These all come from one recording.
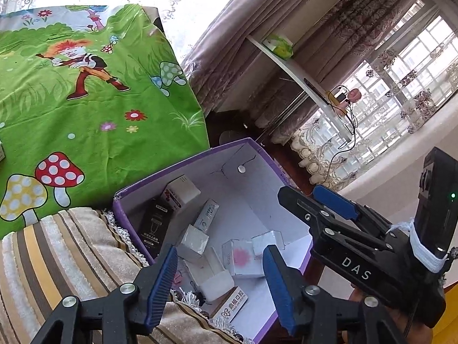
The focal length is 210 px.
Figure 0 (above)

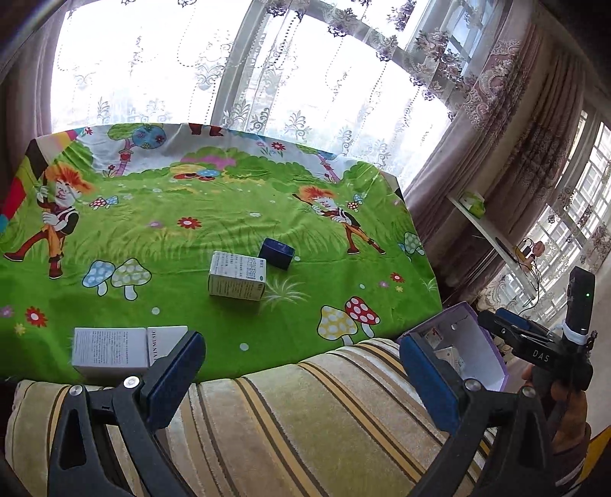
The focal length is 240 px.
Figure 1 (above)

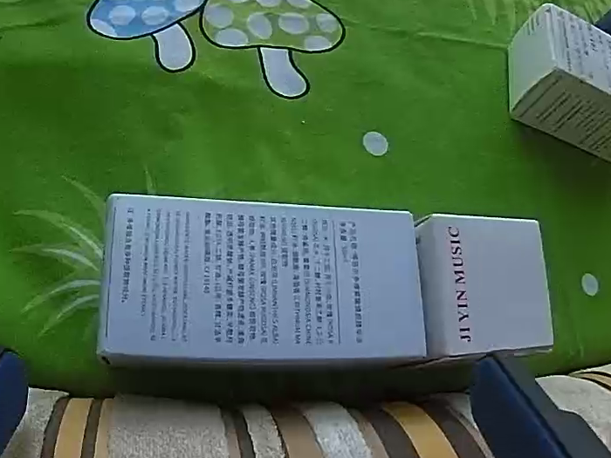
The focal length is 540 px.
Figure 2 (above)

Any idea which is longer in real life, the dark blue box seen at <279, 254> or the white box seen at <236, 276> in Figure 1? The white box
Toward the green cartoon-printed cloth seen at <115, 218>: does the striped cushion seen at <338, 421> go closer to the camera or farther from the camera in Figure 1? Farther
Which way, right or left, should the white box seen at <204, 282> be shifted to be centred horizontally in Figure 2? Right
